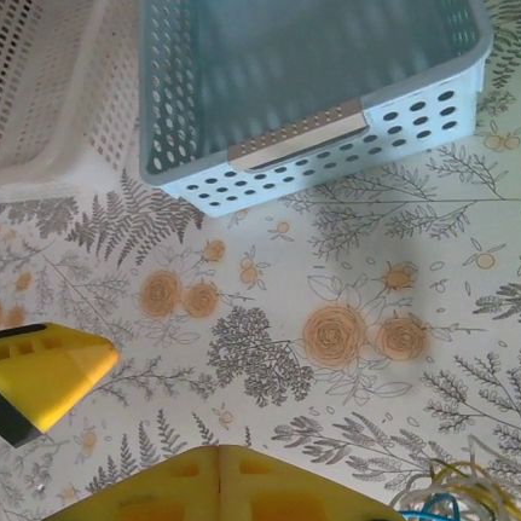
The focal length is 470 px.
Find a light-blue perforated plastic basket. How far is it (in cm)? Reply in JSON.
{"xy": [272, 99], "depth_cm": 37.8}
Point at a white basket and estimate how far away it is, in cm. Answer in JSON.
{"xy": [22, 108], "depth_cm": 55.8}
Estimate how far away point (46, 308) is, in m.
0.448
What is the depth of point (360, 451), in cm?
27.5
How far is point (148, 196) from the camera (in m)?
0.422
